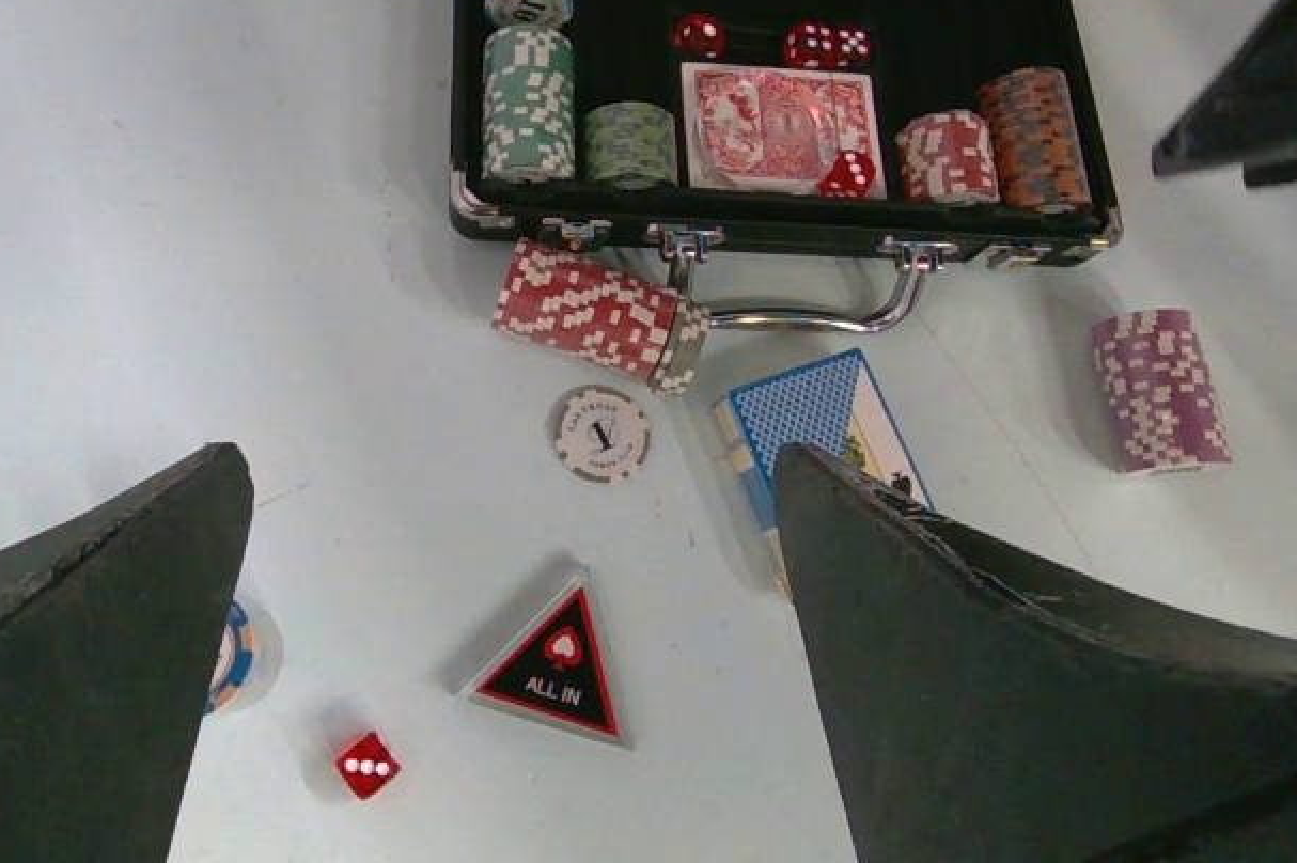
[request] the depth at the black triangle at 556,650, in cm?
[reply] That's 35.0 cm.
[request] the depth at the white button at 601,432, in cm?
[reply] That's 38.3 cm.
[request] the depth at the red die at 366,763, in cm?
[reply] That's 32.1 cm.
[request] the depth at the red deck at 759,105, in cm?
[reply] That's 40.8 cm.
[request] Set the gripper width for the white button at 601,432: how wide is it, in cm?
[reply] Best guess: 3.9 cm.
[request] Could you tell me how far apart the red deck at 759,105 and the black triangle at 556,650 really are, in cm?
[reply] They're about 24.9 cm apart.
